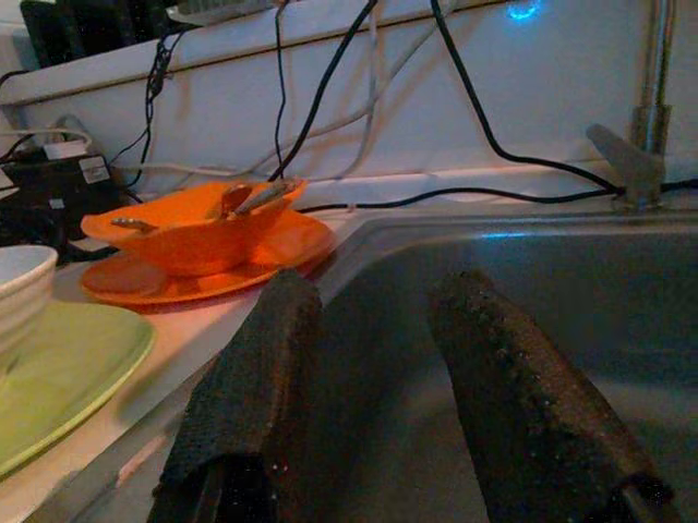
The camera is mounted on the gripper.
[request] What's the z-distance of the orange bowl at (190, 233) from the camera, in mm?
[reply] 316 millimetres.
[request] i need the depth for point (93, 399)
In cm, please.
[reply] 19.3 centimetres.
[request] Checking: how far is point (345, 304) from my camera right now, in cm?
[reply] 32.5 centimetres.
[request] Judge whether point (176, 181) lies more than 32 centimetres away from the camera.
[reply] Yes.
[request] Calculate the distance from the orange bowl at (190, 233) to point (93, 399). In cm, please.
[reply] 14.7 centimetres.
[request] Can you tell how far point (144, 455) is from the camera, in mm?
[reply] 173 millimetres.
